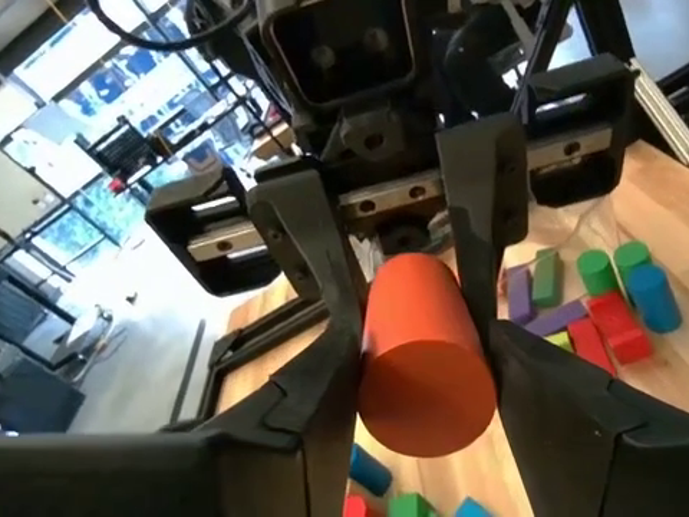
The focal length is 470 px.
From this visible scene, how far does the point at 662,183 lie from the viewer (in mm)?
506

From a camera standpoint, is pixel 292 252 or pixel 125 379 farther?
pixel 125 379

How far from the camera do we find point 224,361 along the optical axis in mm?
793

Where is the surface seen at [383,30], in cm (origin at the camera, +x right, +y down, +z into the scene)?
(1.4, -7.8, 15.9)

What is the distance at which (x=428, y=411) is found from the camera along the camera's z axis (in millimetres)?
98

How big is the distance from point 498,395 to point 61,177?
4.97 meters

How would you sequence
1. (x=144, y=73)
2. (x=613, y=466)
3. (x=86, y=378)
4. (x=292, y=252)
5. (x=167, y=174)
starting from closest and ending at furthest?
(x=613, y=466) < (x=292, y=252) < (x=86, y=378) < (x=144, y=73) < (x=167, y=174)

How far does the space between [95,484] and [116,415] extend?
136.01 inches

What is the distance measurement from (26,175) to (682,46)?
4.85 meters

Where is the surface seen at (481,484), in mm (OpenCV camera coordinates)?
(120, 199, 396)

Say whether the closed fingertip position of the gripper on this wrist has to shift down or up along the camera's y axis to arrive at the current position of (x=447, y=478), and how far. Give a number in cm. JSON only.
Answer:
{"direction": "down", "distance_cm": 18.4}

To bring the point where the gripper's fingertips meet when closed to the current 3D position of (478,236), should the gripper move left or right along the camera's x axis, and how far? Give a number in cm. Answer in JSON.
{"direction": "right", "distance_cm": 2.4}

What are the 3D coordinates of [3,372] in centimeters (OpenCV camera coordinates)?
(-226.2, 76.1, 324.5)

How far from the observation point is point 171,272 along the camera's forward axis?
455.0 cm

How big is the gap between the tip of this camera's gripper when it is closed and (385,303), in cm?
1.6

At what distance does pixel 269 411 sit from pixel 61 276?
17.153 feet

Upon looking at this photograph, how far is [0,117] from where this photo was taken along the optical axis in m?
4.10

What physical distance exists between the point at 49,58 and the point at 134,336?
2405 mm

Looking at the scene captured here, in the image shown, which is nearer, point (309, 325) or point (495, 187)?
point (495, 187)

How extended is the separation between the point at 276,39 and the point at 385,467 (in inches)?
16.34

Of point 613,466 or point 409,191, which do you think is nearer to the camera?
point 613,466

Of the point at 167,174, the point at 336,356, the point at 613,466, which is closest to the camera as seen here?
the point at 613,466

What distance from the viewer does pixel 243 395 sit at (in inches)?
28.40

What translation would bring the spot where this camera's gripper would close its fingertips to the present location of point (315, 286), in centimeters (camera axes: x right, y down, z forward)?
(-3.0, -0.9, 8.2)

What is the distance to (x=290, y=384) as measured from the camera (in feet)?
0.24

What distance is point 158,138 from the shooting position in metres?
4.27

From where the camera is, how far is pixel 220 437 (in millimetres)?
37
